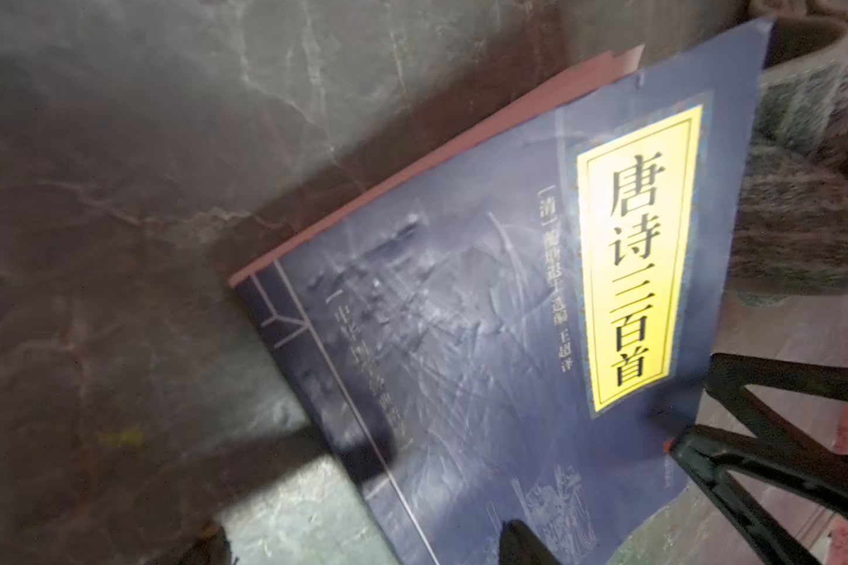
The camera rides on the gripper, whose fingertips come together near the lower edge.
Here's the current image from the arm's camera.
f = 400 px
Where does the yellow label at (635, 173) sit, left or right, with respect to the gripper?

right

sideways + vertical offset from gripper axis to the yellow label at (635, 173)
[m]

0.071 m to the right; 0.073 m up

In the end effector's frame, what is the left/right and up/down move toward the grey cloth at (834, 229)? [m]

0.202 m to the right; 0.043 m up

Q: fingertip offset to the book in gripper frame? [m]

0.034 m to the right; 0.037 m up; 0.038 m forward

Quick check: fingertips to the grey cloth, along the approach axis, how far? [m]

roughly 0.106 m

